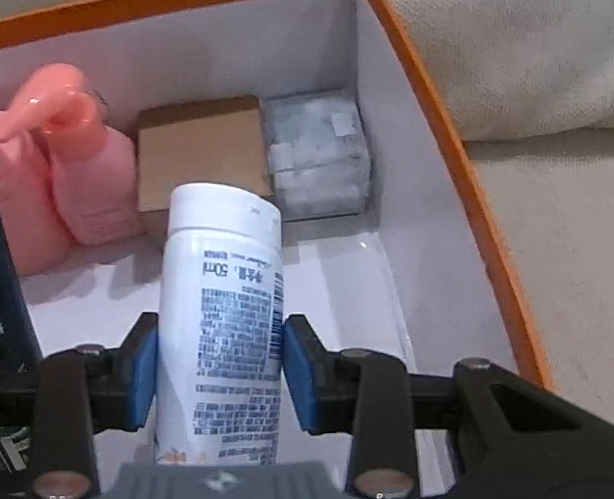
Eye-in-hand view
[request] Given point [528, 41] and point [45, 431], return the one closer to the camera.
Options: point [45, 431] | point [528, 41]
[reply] point [45, 431]
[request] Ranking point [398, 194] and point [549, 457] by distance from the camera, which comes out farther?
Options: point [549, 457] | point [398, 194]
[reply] point [398, 194]
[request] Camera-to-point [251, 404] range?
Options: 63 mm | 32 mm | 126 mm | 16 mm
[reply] 126 mm
